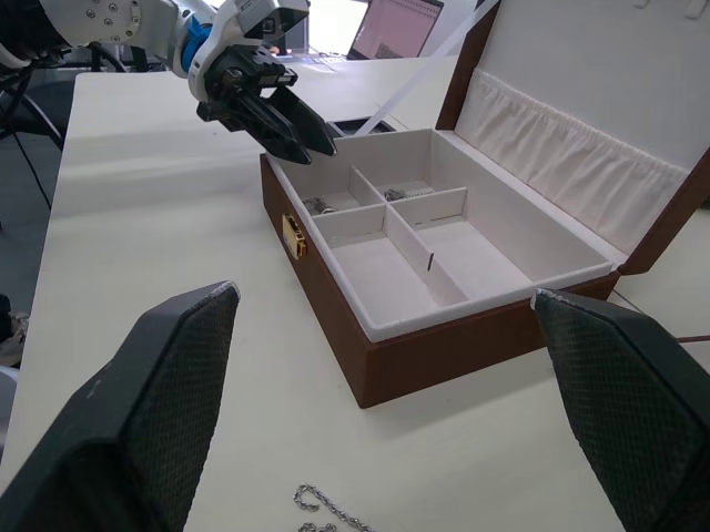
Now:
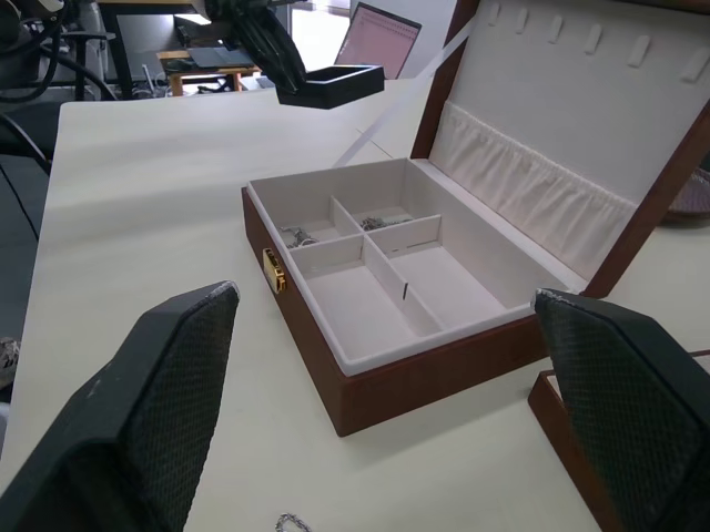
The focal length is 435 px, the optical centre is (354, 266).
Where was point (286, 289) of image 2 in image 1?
[307, 255]
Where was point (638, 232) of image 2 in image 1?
[689, 198]
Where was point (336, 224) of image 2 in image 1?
[357, 196]
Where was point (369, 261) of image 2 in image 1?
[392, 232]
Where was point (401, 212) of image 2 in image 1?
[423, 185]
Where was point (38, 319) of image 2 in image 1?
[49, 282]
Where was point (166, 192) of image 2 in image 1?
[182, 161]
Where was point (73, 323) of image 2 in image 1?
[85, 286]
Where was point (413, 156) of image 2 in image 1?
[438, 127]
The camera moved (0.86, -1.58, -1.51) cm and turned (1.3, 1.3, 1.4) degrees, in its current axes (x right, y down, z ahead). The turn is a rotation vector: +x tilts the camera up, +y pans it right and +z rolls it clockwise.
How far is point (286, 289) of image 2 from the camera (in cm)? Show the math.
Match in image 1: (307, 255)
Lens distortion: small
Without the rotation = (307, 255) rotated by (-1.3, -1.3, -1.4) degrees = (297, 266)
Disparity in y = 266 - 289 = -23 px
Pixels from centre = 266 - 266 = 0 px
Depth = (focal length × move down - pixels from centre × move ahead) / disparity = (435 × (-1.58) - 0 × (-1.51)) / (-23) = (-687.3 - 0) / (-23) = -687.3 / (-23) = 29.9 cm
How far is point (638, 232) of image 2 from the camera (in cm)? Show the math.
Match in image 1: (689, 198)
Lens distortion: small
Without the rotation = (689, 198) rotated by (-1.3, -1.3, -1.4) degrees = (671, 201)
Disparity in x = 671 - 638 = 33 px
Pixels from centre = 671 - 354 = 317 px
Depth = (focal length × move right - pixels from centre × move ahead) / disparity = (435 × 0.86 - 317 × (-1.51)) / 33 = (374.1 - (-478.67)) / 33 = 852.77 / 33 = 25.8 cm
